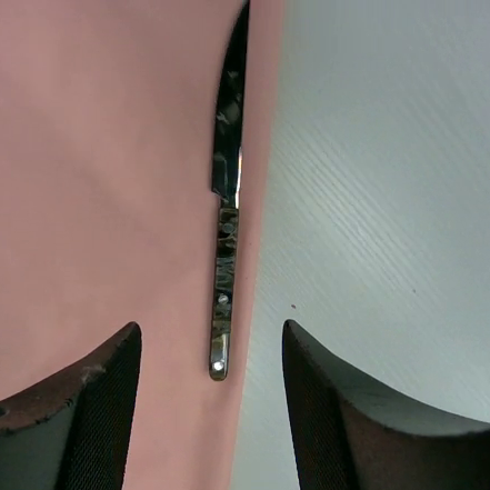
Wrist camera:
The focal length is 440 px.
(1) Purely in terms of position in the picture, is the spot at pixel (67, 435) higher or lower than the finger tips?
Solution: In the picture, the spot at pixel (67, 435) appears lower than the finger tips.
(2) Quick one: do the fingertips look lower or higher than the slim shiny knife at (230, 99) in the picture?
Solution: The fingertips are lower in the picture.
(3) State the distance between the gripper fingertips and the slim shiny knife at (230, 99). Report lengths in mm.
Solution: Looks like 154 millimeters.
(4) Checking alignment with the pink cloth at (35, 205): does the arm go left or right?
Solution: From what I can see, left.
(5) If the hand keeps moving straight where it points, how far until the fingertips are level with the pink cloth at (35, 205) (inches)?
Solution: Something like 4.5 inches.
